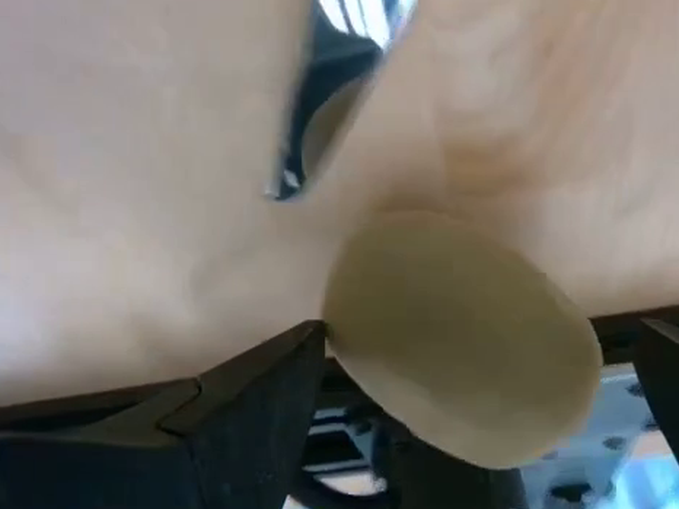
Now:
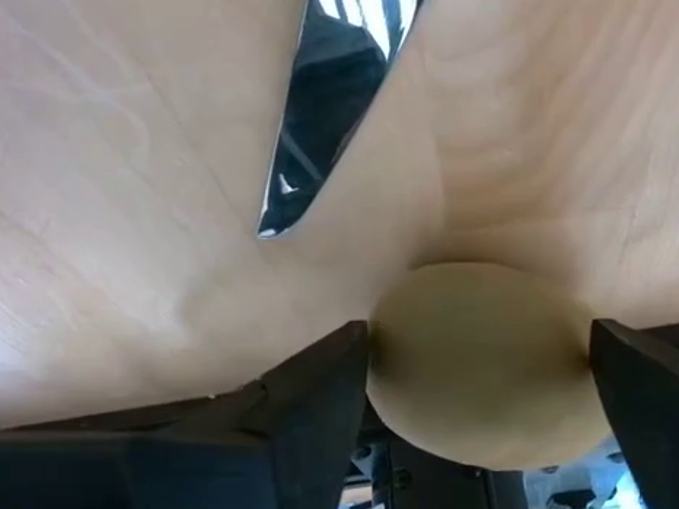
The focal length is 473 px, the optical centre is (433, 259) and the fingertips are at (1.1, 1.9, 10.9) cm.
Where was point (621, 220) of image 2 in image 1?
[608, 194]
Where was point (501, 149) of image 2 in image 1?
[498, 116]
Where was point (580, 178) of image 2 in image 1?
[570, 147]
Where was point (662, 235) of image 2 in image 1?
[647, 211]
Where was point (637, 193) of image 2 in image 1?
[623, 165]
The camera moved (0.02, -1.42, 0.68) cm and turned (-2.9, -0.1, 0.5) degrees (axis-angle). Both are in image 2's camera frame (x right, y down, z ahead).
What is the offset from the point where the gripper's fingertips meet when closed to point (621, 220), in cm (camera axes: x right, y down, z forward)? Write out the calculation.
Same point in image 1: (608, 194)
Lens distortion: small
With the camera's turn undone = (608, 194) rotated by (2.9, 0.1, -0.5) degrees = (610, 168)
Disparity in y = 168 - 220 = -52 px
Pixels from centre = 168 - 259 = -91 px
Depth = (focal length · move down - pixels from centre · move ahead) / disparity = (473 · (-1.42) - (-91) · 0.68) / (-52) = (-671.66 - (-61.88)) / (-52) = -609.78 / (-52) = 11.7 cm
Right of the camera = (x - centre x) · depth / focal length = (621 - 433) · 11.7 / 473 = 4.7 cm
Down from the camera = (y - centre y) · depth / focal length = (220 - 259) · 11.7 / 473 = -1.0 cm
Offset = (right, down, depth) - fingertips = (4.7, -1.0, 11.7) - (1.1, 1.9, 10.9) = (3.6, -2.9, 0.8) cm
Between the fingers? no
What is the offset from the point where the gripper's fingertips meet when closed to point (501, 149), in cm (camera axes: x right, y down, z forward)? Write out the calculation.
Same point in image 1: (498, 116)
Lens distortion: small
With the camera's turn undone = (498, 116) rotated by (2.9, 0.1, -0.5) degrees = (499, 89)
Disparity in y = 89 - 149 = -60 px
Pixels from centre = 89 - 259 = -170 px
Depth = (focal length · move down - pixels from centre · move ahead) / disparity = (473 · (-1.42) - (-170) · 0.68) / (-60) = (-671.66 - (-115.6)) / (-60) = -556.06 / (-60) = 9.3 cm
Right of the camera = (x - centre x) · depth / focal length = (501 - 433) · 9.3 / 473 = 1.3 cm
Down from the camera = (y - centre y) · depth / focal length = (149 - 259) · 9.3 / 473 = -2.2 cm
Offset = (right, down, depth) - fingertips = (1.3, -2.2, 9.3) - (1.1, 1.9, 10.9) = (0.2, -4.1, -1.6) cm
Between the fingers? no
